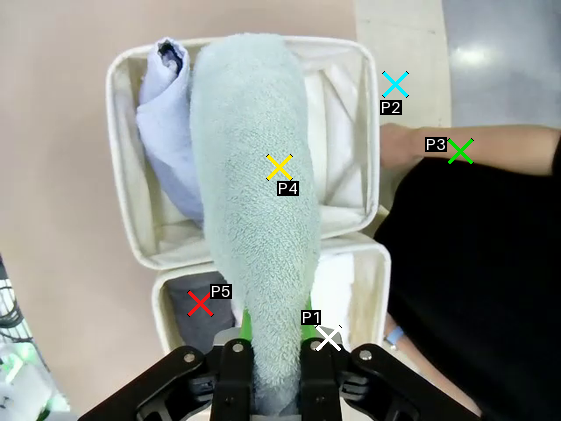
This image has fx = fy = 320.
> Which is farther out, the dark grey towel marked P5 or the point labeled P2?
The point labeled P2
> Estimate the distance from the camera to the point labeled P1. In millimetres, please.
111 millimeters
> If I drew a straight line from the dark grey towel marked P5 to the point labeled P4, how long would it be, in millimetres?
293 millimeters
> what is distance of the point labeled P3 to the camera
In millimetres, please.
422 millimeters
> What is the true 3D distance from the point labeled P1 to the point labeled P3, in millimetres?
427 millimeters
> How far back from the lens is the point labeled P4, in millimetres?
132 millimeters
